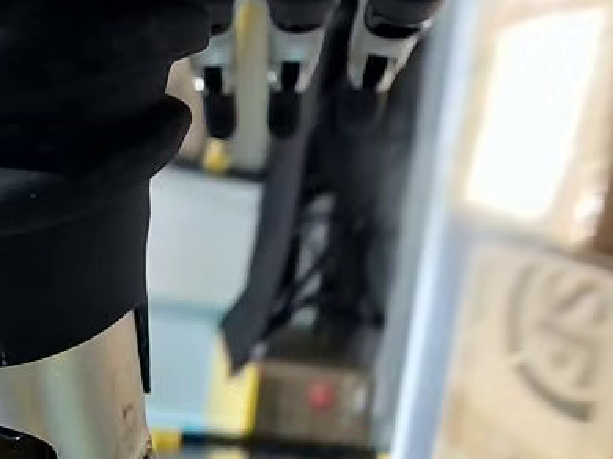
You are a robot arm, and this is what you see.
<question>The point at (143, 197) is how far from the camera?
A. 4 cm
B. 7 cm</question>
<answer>B. 7 cm</answer>
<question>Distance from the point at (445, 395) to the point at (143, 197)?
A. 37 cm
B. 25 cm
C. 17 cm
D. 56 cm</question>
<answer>A. 37 cm</answer>
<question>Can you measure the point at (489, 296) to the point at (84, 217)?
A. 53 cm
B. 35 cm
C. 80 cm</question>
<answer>B. 35 cm</answer>
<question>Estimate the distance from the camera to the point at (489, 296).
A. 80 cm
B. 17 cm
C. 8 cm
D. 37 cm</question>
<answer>D. 37 cm</answer>
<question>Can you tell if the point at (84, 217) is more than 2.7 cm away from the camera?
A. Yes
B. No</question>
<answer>A. Yes</answer>
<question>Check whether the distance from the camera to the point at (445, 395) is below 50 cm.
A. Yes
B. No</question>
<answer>A. Yes</answer>
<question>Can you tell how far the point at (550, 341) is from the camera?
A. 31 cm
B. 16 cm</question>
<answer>A. 31 cm</answer>
